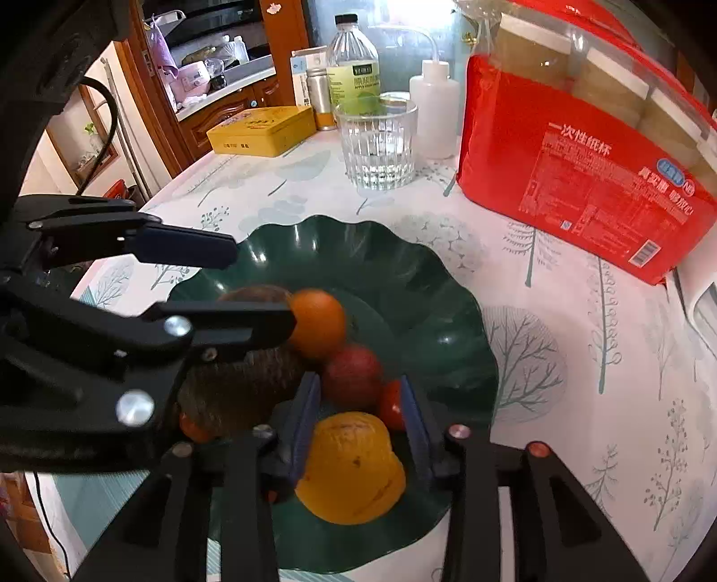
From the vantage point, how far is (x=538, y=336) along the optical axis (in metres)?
0.170

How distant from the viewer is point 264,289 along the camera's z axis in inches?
6.80

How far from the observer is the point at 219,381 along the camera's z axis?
117mm

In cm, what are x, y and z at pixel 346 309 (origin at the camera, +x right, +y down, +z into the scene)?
(-0.9, 0.1, 18.8)

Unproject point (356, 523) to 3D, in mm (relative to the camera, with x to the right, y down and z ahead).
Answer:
(-1, 93, 92)

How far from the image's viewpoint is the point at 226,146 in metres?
0.368

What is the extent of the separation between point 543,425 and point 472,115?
0.799ft

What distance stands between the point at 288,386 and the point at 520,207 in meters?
0.247

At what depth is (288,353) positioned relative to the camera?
0.450ft

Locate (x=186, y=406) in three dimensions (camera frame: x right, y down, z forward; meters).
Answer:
(-0.090, 0.051, 0.115)

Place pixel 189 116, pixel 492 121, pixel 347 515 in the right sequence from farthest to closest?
pixel 189 116, pixel 492 121, pixel 347 515

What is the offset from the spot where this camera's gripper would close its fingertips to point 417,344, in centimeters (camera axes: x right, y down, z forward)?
(3.5, -1.4, 3.9)

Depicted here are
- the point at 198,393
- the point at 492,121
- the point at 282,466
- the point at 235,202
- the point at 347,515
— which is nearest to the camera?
the point at 282,466

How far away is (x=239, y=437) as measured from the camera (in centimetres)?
7.1

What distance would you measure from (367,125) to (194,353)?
0.244 metres

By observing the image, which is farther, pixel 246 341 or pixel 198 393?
pixel 198 393

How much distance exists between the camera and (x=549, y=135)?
0.448 ft

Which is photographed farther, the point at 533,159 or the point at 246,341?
the point at 533,159

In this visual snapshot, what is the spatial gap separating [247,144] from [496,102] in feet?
1.165

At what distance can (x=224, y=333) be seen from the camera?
75mm

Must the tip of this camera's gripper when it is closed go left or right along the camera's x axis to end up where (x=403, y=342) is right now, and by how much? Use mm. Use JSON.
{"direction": "right", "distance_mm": 27}

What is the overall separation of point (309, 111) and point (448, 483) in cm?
46.5

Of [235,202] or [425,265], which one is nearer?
[425,265]

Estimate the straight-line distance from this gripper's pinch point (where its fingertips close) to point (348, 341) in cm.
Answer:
5.0

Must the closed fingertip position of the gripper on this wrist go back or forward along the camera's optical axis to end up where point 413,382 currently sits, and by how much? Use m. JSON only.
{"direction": "back", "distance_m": 0.021}

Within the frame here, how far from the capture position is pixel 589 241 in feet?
0.640

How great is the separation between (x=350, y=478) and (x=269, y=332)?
0.065 metres
